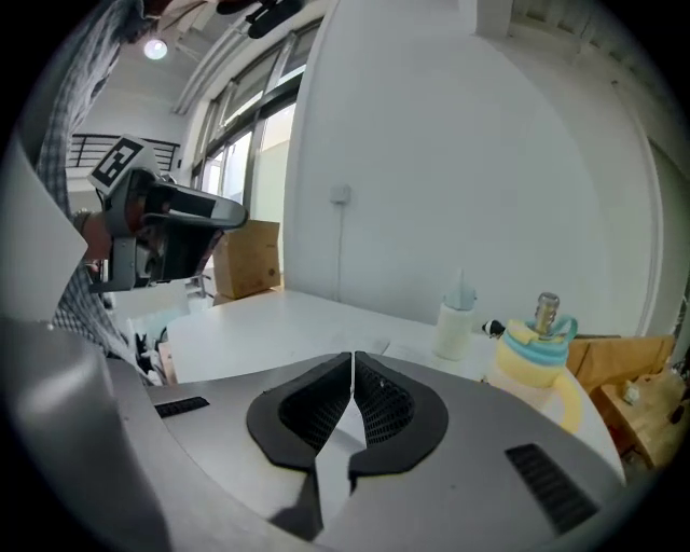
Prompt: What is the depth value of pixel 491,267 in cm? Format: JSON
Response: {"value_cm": 51.8}

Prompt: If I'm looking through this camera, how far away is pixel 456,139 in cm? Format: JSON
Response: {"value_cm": 48.4}

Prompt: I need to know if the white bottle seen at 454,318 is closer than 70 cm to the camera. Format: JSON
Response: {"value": true}

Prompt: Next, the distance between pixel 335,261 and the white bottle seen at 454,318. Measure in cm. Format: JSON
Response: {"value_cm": 59.2}

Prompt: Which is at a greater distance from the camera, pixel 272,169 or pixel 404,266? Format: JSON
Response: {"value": "pixel 272,169"}

